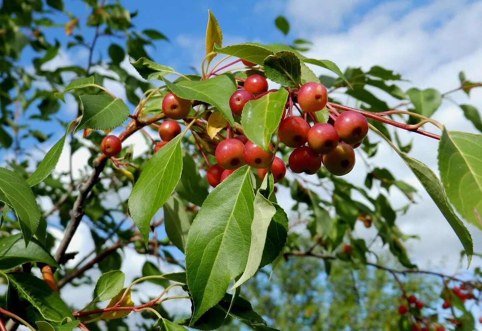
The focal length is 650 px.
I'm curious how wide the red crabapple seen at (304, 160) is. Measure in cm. Something like 1.4 cm.
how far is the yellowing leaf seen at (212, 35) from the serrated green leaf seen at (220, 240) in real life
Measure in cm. The distance is about 11.0 cm.
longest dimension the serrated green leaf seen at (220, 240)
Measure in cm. Looks like 6.5 cm.
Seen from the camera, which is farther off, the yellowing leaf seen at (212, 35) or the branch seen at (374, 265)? I'd go with the branch.
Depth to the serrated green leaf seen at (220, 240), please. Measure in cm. 25.8 cm or so.
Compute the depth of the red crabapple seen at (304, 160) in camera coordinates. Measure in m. I'd say 0.277 m.
